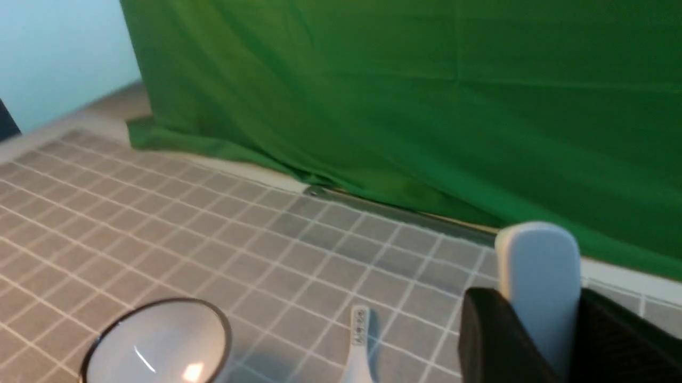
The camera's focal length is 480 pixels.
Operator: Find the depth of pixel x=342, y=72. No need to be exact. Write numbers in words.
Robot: fifty-five centimetres
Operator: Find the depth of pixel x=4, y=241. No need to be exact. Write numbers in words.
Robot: fifty-eight centimetres
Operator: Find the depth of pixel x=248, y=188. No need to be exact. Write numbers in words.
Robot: sixty-four centimetres
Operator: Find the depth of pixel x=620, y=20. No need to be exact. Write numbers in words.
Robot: thirty-nine centimetres
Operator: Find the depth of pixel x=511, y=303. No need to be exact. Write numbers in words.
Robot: eleven centimetres
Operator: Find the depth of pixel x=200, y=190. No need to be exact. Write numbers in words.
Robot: sixty-four centimetres
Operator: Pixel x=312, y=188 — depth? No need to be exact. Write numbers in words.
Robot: sixty-two centimetres
